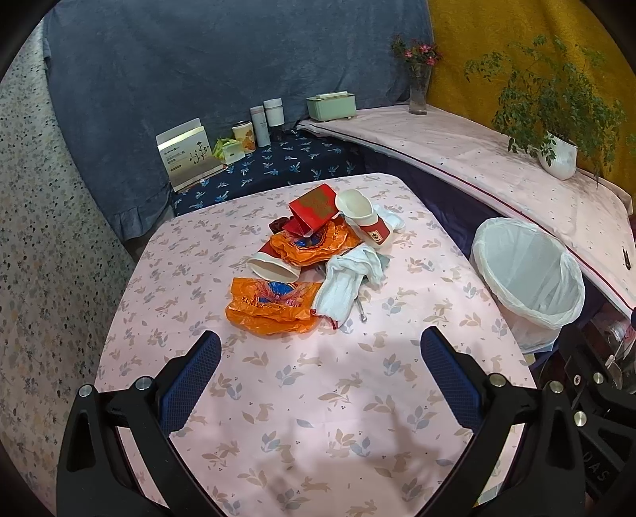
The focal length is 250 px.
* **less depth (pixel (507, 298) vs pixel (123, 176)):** Pixel (507, 298).
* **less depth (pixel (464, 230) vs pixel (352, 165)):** Pixel (464, 230).
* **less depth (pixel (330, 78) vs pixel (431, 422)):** Pixel (431, 422).
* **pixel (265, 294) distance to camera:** 36.0 cm.
